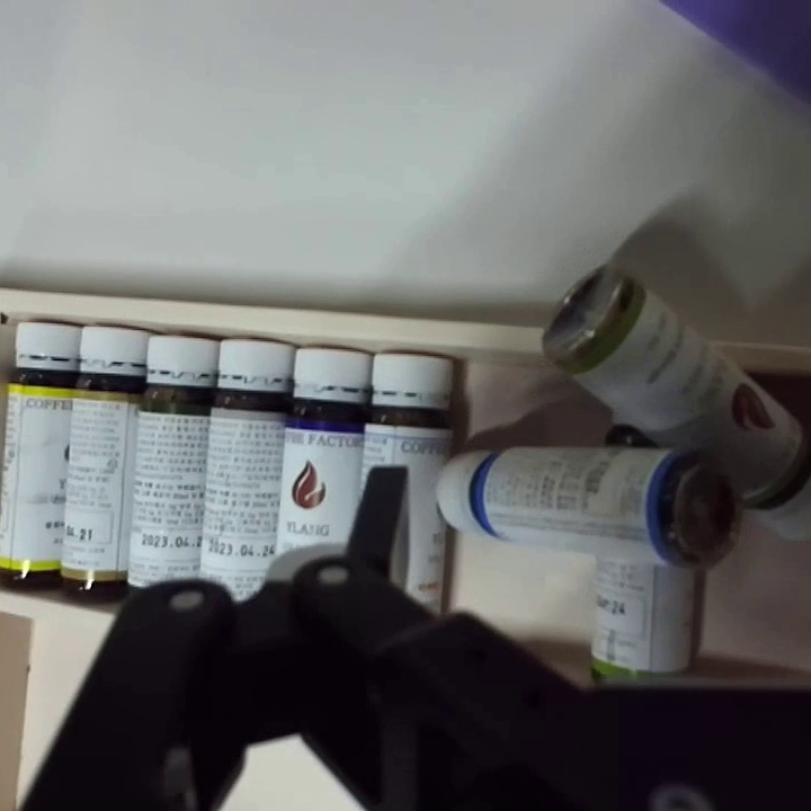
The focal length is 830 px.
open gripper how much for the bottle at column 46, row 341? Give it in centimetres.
To fit around the bottle at column 46, row 341, the fingers should spread 1.8 centimetres.
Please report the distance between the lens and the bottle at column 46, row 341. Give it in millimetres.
The bottle at column 46, row 341 has a depth from the camera of 243 millimetres.
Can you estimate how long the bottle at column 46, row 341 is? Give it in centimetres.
The estimated length of the bottle at column 46, row 341 is 7.8 centimetres.
